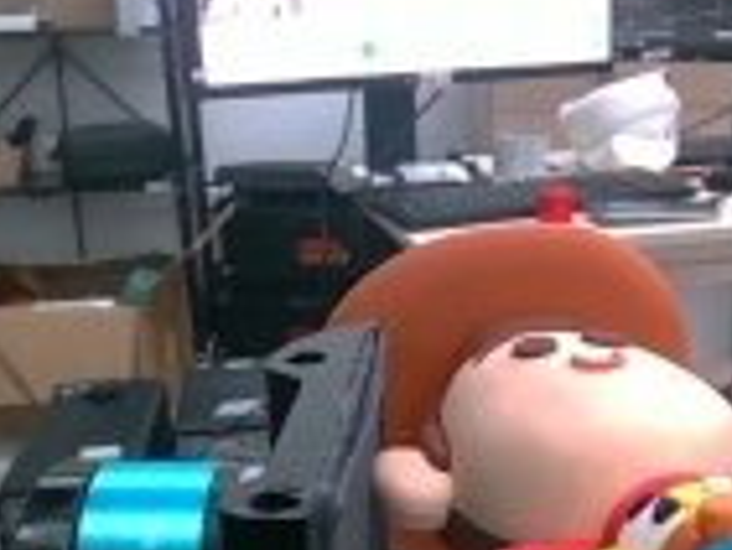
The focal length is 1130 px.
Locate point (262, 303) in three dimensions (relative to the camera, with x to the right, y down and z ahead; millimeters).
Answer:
(-245, 73, 2777)

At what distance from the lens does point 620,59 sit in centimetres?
172.2

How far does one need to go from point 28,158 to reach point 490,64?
5.207 feet

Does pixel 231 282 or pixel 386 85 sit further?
pixel 231 282

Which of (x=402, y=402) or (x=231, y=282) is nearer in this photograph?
(x=402, y=402)

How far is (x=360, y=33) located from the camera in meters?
1.559

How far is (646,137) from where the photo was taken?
1.671m

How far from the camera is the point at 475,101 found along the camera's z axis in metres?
2.492

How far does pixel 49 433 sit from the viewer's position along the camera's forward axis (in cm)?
154.9

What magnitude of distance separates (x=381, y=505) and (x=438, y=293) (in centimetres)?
2.8

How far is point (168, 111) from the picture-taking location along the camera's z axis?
2758mm

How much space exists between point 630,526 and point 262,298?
2699 millimetres

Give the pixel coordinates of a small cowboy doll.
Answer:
(635, 495)

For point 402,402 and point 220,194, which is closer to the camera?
point 402,402

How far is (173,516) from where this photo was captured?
85 millimetres

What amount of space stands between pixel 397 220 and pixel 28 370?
122.2 cm

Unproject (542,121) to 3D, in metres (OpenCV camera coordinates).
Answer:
(0.377, -0.321, 2.395)

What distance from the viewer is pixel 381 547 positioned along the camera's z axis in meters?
0.105
